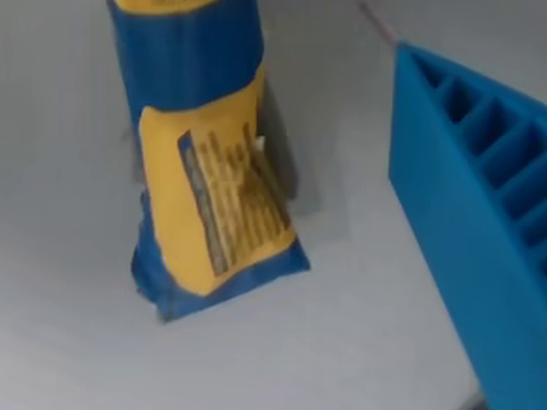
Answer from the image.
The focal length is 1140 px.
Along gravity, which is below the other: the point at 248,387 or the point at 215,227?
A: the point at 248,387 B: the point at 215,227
A
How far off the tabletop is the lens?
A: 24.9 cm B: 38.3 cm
A
